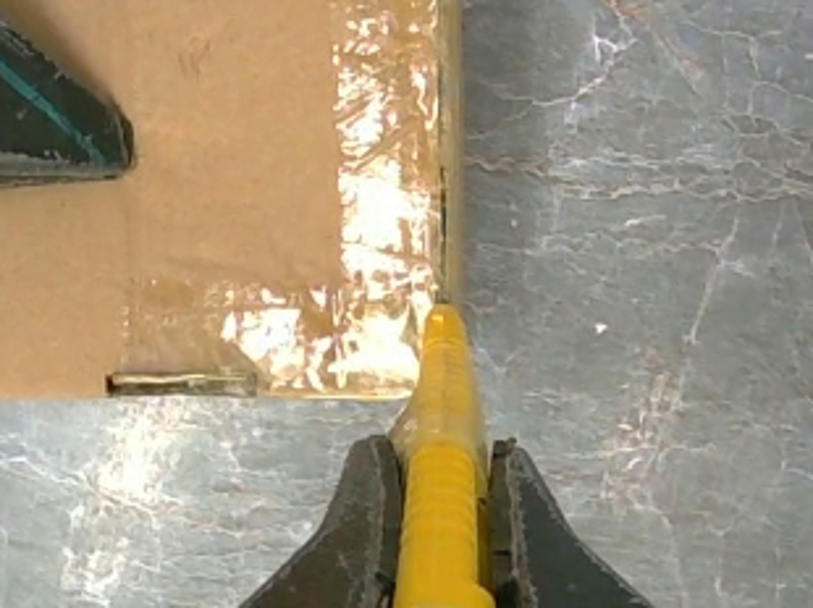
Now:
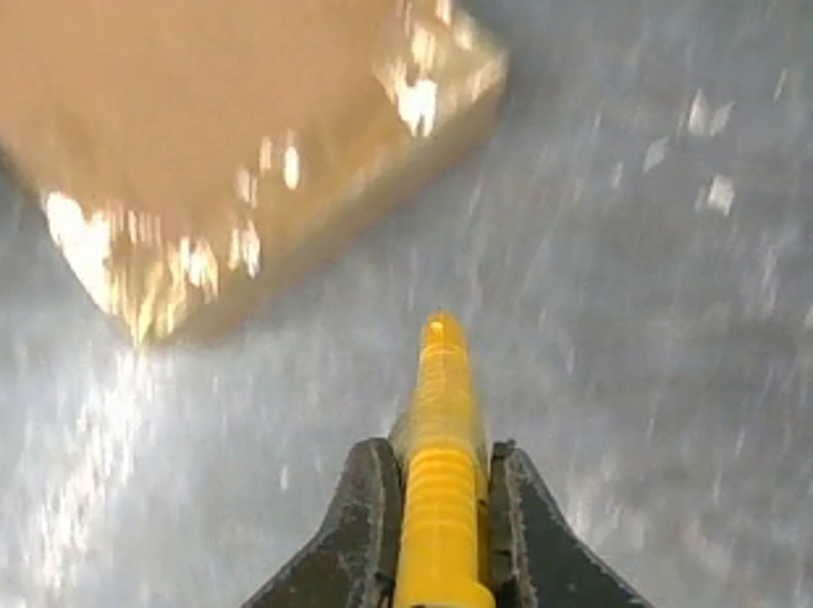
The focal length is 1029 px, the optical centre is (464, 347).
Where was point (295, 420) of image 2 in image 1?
[612, 257]
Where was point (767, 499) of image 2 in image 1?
out of view
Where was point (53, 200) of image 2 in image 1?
moved
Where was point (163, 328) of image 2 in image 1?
moved
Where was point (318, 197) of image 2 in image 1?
moved
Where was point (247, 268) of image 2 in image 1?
moved
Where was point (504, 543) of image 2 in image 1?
on the gripper
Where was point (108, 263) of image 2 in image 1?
moved
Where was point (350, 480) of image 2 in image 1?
on the gripper
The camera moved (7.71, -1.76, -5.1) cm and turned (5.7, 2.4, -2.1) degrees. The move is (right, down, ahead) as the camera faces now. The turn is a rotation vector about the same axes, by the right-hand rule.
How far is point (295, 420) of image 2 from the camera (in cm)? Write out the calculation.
In image 1: (612, 257)
Lens distortion: small
With the camera's turn undone = (612, 257) rotated by (-5.7, -2.4, 2.1) degrees = (569, 364)
Shift in x = 569 - 295 = 274 px
Pixels from centre = 569 - 464 = 105 px
Depth = (focal length · move right - pixels from centre · move ahead) / shift = (1029 · 7.71 - 105 · (-5.1)) / 274 = (7933.59 - (-535.5)) / 274 = 8469.09 / 274 = 30.9 cm
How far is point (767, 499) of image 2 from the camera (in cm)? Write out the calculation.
In image 1: out of view, so can't triangulate
Estimated depth ≈ 31.2 cm
